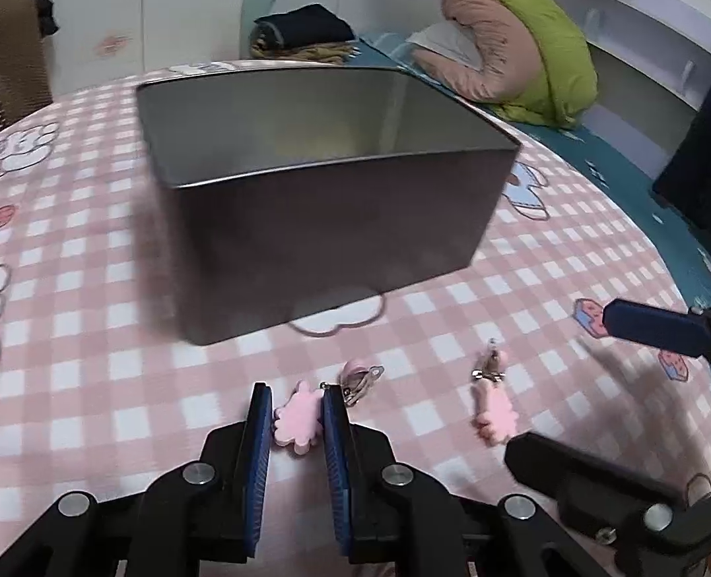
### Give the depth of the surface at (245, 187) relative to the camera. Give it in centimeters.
10.2 centimeters

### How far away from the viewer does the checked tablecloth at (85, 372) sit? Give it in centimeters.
11.9 centimeters

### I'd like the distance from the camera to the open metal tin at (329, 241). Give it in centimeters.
13.3 centimeters

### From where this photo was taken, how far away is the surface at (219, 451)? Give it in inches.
3.3 inches

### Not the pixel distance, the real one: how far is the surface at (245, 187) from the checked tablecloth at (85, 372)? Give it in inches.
3.5 inches

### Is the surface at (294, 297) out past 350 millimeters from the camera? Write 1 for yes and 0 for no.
0

